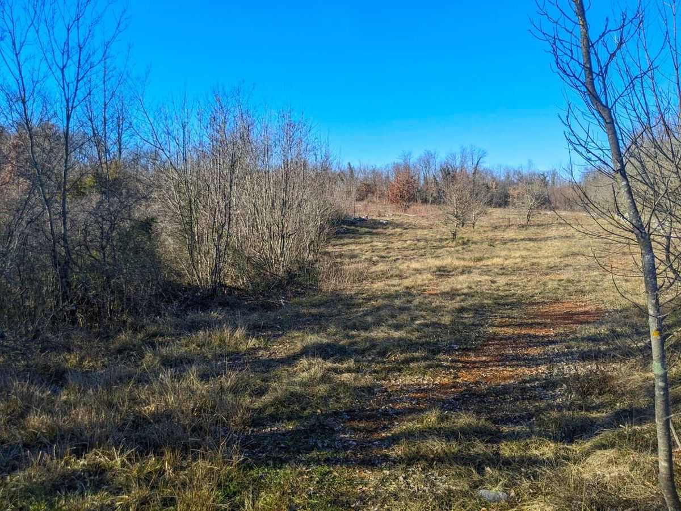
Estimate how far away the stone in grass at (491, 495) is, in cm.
259.6
